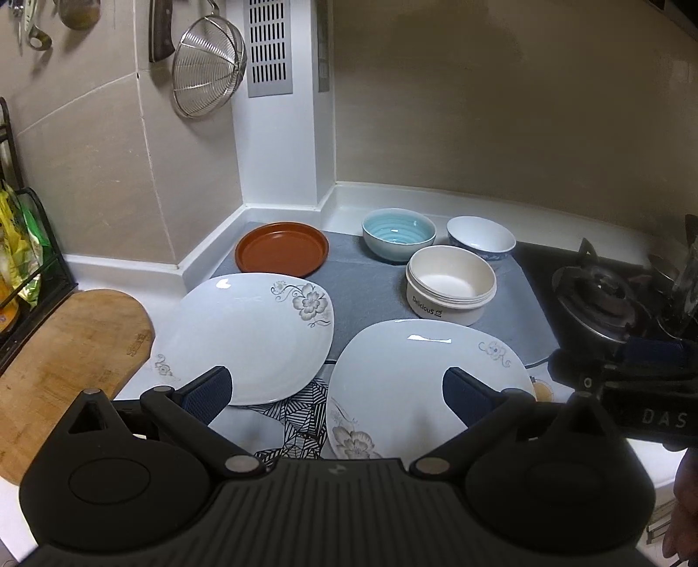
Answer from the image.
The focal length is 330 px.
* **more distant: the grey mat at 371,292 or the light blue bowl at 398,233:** The light blue bowl
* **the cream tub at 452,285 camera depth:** 46 centimeters
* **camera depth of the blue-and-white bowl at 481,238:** 52 centimeters
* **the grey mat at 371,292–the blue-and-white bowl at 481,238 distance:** 23 centimeters
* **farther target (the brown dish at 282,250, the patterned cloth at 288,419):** The brown dish
